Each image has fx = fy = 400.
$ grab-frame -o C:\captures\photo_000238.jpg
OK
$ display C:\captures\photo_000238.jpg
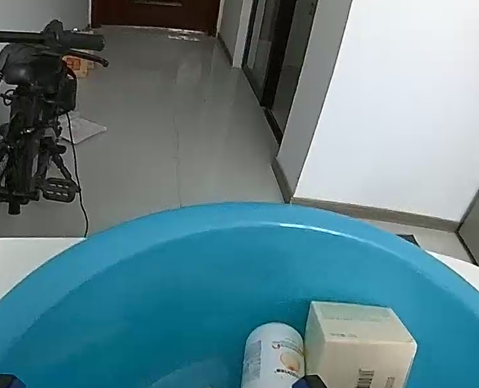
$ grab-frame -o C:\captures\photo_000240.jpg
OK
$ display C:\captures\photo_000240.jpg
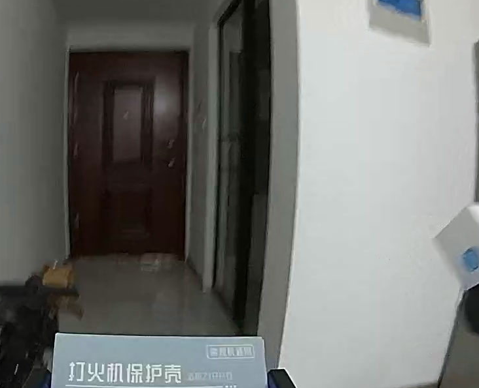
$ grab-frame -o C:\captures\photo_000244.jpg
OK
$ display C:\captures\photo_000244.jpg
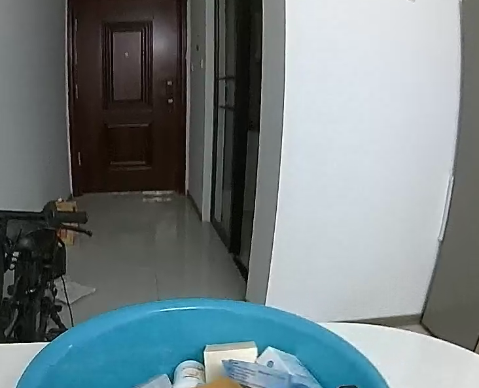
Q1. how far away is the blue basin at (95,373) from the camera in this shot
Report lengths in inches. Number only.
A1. 14.8

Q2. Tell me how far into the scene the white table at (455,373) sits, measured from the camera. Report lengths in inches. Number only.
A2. 20.5

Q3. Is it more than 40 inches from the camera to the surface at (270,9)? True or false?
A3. true

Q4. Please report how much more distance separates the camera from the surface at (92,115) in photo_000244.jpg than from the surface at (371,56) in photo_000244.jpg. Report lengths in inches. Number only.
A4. 92.0

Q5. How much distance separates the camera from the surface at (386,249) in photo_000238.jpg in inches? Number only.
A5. 9.8

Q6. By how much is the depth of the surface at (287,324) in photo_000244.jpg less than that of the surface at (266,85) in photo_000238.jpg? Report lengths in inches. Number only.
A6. 79.0

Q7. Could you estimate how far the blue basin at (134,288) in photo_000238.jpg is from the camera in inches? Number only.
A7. 8.0

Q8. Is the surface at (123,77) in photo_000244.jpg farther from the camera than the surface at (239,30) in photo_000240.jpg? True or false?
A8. true

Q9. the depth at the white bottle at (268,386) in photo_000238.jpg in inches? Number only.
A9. 8.3

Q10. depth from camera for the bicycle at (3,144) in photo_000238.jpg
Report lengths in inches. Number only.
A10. 34.2

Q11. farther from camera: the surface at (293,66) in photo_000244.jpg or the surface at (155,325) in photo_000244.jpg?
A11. surface at (293,66) in photo_000244.jpg

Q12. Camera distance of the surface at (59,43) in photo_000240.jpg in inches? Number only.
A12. 127.9

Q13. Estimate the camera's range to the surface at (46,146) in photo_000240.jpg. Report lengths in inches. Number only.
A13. 114.6

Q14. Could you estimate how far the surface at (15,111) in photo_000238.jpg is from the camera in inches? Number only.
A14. 40.3

